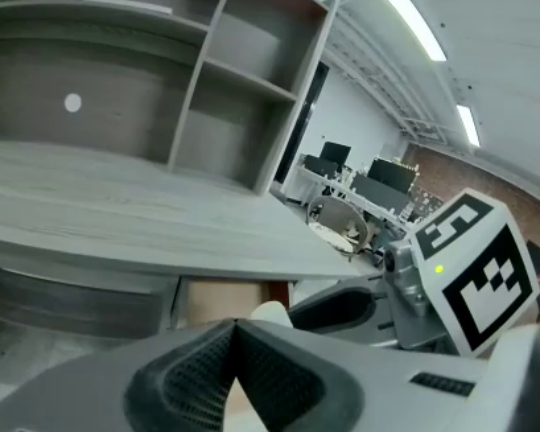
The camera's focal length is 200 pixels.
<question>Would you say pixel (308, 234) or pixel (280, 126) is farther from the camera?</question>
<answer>Pixel (280, 126) is further.</answer>
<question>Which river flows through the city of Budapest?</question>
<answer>The Danube</answer>
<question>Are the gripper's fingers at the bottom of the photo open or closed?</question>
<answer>Closed</answer>
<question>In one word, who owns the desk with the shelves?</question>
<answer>Unknown</answer>
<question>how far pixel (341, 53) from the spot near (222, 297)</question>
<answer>Close to 360.2 cm.</answer>
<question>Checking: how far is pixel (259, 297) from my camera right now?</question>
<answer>33.7 cm.</answer>
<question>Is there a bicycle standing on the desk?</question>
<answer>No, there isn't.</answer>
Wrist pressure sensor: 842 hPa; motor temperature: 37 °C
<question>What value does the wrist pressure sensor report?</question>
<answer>The wrist pressure sensor reports 842 hPa.</answer>
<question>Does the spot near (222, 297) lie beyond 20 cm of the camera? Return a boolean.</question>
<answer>true</answer>
